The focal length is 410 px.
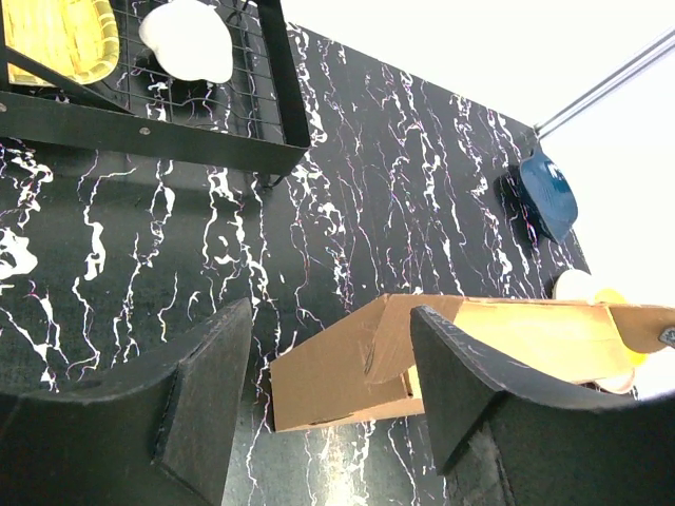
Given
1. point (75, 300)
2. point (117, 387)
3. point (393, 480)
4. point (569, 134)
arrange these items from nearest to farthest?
point (117, 387) → point (75, 300) → point (393, 480) → point (569, 134)

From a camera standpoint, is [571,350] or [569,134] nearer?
[571,350]

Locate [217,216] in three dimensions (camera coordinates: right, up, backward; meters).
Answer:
(-0.121, 0.040, -0.411)

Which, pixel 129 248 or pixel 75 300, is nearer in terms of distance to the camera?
pixel 75 300

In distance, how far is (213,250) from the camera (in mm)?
395

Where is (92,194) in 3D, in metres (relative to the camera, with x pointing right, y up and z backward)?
(-0.216, 0.055, -0.356)

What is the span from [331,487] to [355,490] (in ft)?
0.085

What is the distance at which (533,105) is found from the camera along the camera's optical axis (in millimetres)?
898

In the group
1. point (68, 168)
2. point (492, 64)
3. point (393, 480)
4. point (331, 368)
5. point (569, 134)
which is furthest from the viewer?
point (569, 134)

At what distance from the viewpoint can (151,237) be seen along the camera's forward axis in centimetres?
36.8

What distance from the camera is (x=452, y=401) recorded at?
0.096 metres

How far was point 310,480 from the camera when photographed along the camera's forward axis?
0.356 m

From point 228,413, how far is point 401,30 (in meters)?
0.704

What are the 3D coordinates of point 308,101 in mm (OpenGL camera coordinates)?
(-41, 209, -552)

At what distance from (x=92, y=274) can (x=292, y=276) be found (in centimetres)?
18.1

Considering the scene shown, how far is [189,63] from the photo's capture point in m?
0.421

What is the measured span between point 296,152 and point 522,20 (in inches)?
21.14

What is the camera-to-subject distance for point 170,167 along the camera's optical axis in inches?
15.99

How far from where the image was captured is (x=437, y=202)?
612 mm

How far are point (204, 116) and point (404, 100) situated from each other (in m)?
0.357

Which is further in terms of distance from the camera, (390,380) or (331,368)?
(331,368)

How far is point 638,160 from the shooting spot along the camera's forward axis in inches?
31.04

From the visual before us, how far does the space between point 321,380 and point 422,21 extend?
2.005ft
